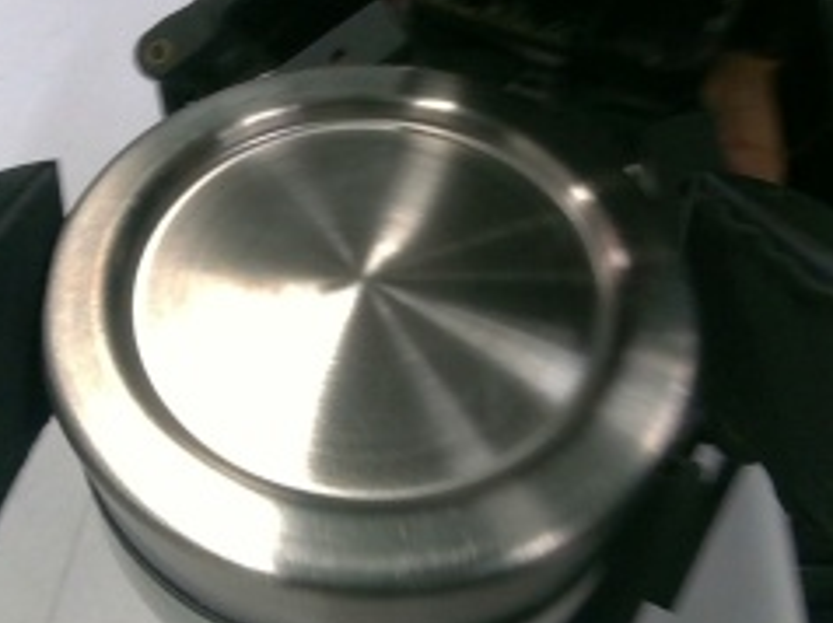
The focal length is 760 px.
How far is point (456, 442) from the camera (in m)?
0.073
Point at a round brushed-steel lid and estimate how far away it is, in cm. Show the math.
Position in the image: (369, 313)
Edges: (99, 492), (639, 209)
Size in pixels = √((639 - 99)² + (492 - 209)²) = 610 px
Physical size ≈ 6.6 cm
Distance from the camera = focal length · physical size / size in pixels = 760 · 6.6 / 610 = 8.2 cm
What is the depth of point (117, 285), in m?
0.083
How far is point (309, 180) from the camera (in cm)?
9.1
